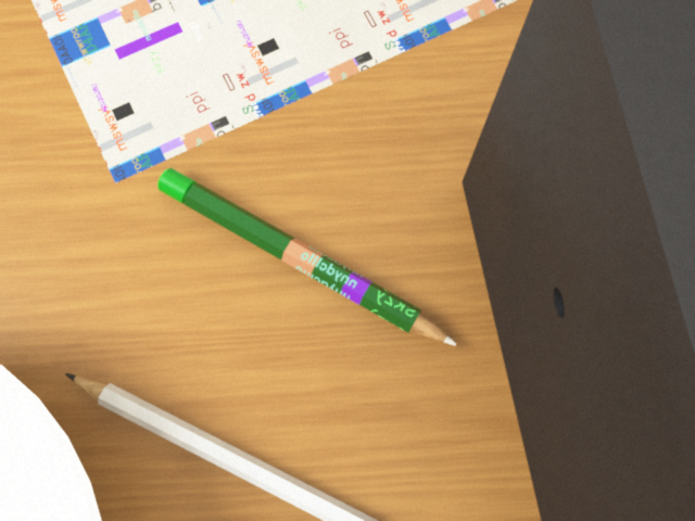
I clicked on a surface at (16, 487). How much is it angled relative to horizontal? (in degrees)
Approximately 35 degrees
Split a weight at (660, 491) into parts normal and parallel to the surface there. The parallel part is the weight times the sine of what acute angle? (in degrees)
Approximately 90 degrees
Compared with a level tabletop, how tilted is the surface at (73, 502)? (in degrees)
Approximately 55 degrees
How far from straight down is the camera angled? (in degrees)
Approximately 15 degrees
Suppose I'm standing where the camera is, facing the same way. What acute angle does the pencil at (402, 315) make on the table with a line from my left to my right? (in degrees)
Approximately 30 degrees
